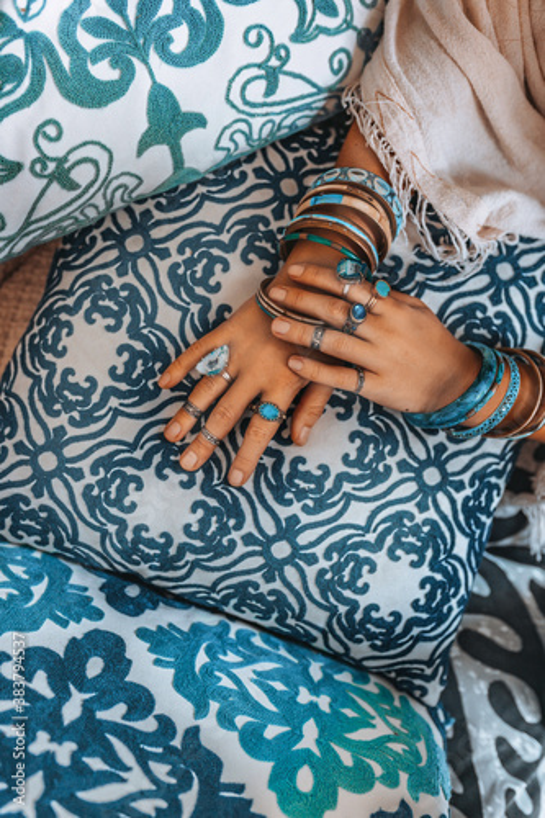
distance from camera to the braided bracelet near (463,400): 20.4 in
